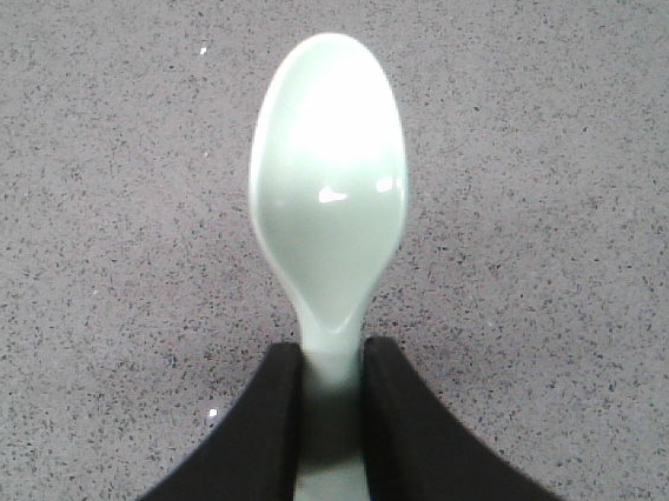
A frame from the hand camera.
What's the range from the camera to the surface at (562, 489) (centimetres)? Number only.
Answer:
32.0
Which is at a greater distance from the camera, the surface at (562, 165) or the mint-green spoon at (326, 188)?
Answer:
surface at (562, 165)
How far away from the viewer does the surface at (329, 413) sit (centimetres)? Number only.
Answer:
11.3
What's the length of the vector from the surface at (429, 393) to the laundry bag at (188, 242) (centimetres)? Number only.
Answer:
not in the image
